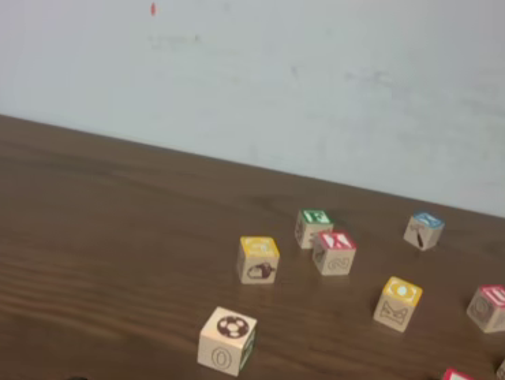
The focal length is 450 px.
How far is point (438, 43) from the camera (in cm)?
52.4
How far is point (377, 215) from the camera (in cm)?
56.0
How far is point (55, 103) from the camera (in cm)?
57.8
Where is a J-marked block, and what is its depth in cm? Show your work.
Location: (400, 298)
Opposite edges: (387, 326), (406, 282)
Size in pixels = √((406 − 387)² + (326 − 282)²) = 48 px
Actual size ≈ 4.1 cm
Depth = focal length × actual size ÷ size in pixels = 450 × 4.1 ÷ 48 = 38.4 cm
